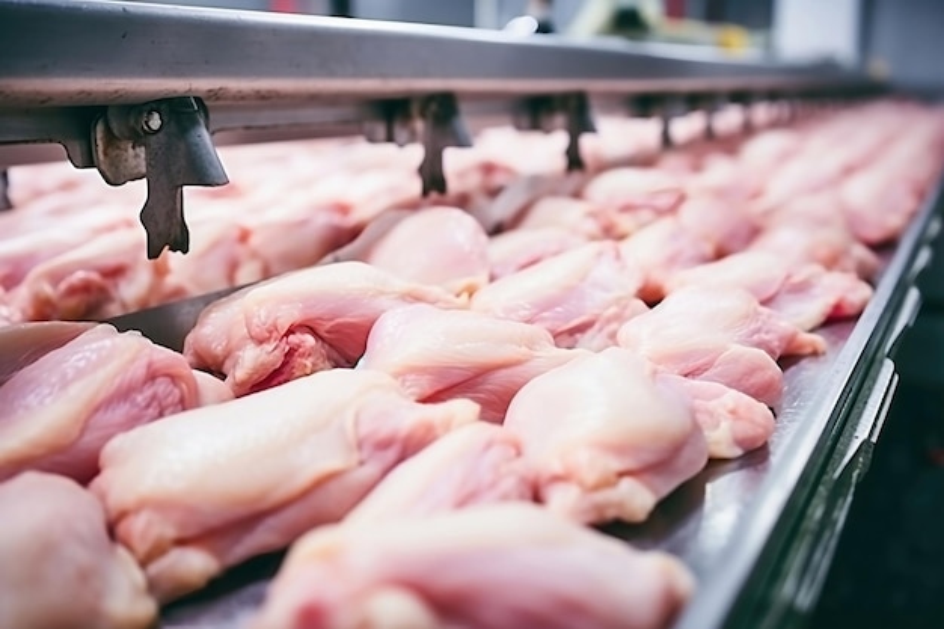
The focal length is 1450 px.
Input: What would the chicken breast piece seen at (258, 469) measure tip to tip?
1) 0.085 m
2) 0.145 m
Output: 2) 0.145 m
Input: Tell me the distance between the metal clamp seen at (159, 162) and the chicken breast piece seen at (258, 469).
1) 0.120 m
2) 0.381 m
3) 0.214 m
4) 0.067 m
Output: 3) 0.214 m
Input: What's the depth of the metal clamp seen at (159, 162) in this frame?
1) 1.284 m
2) 0.710 m
Output: 2) 0.710 m
